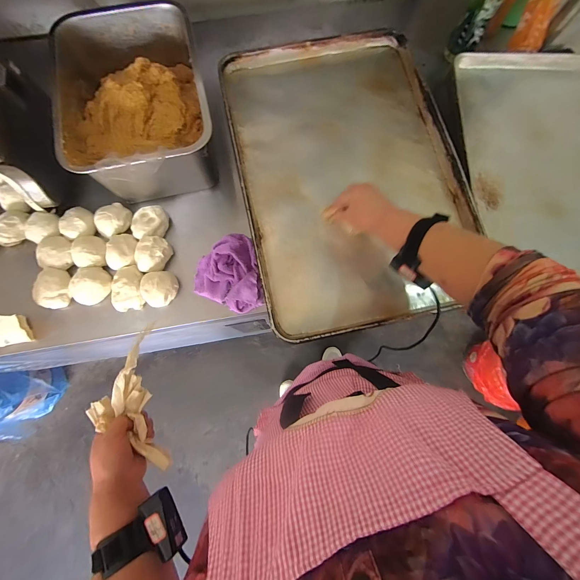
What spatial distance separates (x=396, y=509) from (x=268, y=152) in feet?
1.860

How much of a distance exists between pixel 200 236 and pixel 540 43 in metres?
0.917

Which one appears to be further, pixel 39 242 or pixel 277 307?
pixel 39 242

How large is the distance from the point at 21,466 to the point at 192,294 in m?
1.421

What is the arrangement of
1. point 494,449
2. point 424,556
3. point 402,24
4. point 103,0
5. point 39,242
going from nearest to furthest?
point 424,556 → point 494,449 → point 39,242 → point 103,0 → point 402,24

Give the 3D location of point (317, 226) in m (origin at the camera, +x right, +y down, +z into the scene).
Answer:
(0.051, -0.118, 0.506)

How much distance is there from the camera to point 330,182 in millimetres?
528

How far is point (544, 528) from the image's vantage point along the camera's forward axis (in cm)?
14.3

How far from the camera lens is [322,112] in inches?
21.67

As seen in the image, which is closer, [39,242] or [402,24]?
[39,242]

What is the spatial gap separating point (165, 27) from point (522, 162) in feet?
2.700

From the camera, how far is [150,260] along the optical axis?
0.547 m

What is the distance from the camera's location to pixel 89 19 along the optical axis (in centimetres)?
53.2

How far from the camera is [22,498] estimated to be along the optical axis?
1198 mm

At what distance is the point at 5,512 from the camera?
1.177m

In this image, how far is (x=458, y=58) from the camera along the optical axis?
2.104 feet

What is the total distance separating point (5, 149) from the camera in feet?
1.487

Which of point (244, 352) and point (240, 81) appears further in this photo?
point (244, 352)

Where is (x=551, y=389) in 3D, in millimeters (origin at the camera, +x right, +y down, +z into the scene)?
(202, 77, 212)

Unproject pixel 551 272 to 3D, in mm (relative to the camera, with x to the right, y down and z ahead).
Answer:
(250, -16, 261)

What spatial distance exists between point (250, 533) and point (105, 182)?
2.006 ft

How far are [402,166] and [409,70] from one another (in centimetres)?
22.9

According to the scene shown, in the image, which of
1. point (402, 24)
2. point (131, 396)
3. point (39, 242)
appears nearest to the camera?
point (131, 396)
